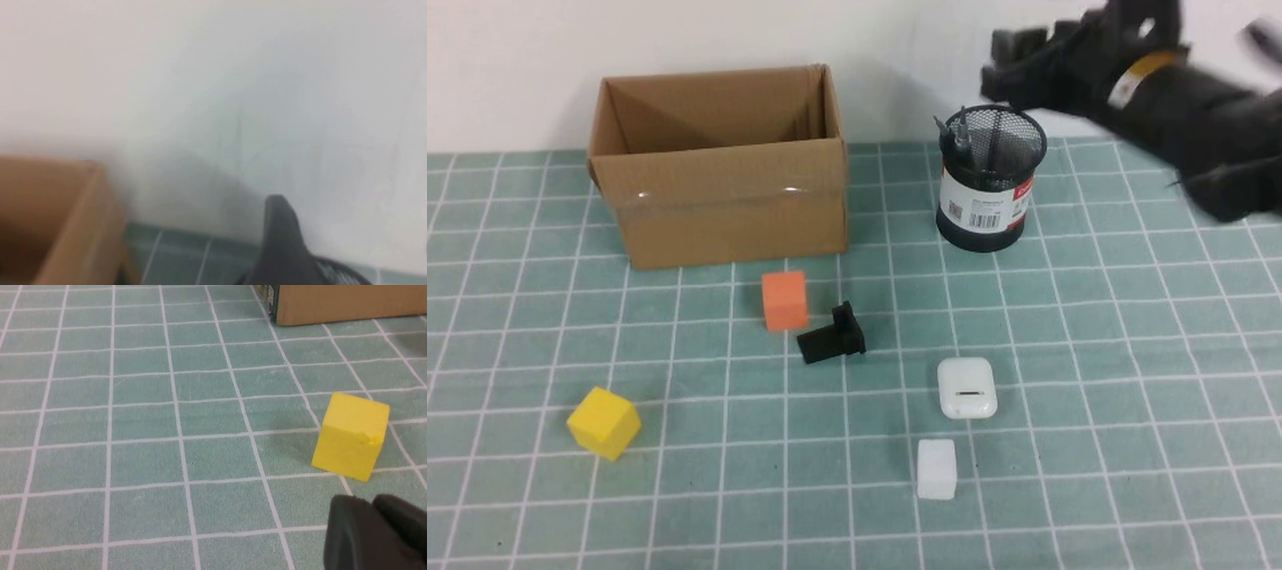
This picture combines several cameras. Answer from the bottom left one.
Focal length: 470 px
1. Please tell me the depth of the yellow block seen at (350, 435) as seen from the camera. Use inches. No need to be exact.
I'd say 11in.
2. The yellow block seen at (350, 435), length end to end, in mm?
Best guess, 49mm.
